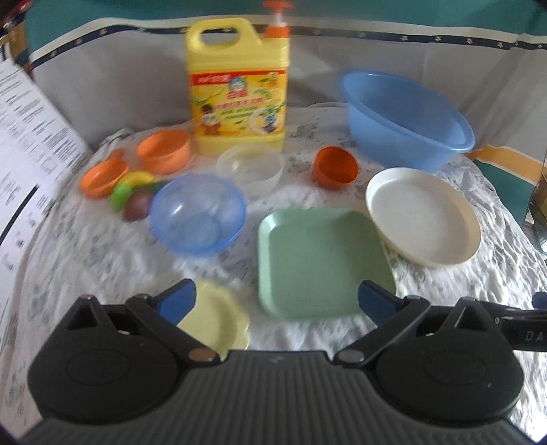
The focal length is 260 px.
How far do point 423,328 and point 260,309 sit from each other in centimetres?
18.0

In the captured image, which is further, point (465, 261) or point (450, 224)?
point (450, 224)

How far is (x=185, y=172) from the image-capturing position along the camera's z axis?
385 mm

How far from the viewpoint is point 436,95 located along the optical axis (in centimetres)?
43.3

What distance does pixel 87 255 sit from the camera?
0.889ft

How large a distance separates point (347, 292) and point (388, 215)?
14.1cm

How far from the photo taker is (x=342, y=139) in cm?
46.0

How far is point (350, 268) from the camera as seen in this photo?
0.273m

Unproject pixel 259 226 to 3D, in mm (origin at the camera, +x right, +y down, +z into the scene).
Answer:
(-21, 8, 314)

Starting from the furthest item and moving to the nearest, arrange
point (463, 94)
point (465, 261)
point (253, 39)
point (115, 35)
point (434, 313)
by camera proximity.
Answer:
point (463, 94), point (115, 35), point (253, 39), point (465, 261), point (434, 313)

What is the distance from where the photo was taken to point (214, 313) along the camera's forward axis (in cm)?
23.0

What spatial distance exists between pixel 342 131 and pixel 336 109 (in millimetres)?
57

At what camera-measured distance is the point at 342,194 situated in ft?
1.172

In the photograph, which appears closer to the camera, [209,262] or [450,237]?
[209,262]

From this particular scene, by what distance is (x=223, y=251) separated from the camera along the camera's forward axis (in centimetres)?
28.3

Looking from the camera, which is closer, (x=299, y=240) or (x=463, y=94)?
(x=299, y=240)

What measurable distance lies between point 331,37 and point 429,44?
22.7 centimetres

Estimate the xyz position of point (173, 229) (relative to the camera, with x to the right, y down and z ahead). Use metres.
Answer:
(-0.122, 0.011, 0.284)

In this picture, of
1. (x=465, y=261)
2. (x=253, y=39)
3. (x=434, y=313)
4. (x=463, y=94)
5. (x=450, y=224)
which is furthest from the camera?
(x=463, y=94)

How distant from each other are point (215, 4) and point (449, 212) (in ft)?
1.891

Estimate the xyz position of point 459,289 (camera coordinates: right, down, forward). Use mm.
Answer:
(227, 86, 245)

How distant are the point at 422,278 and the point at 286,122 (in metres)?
0.368

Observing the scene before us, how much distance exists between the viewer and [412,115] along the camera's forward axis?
487mm
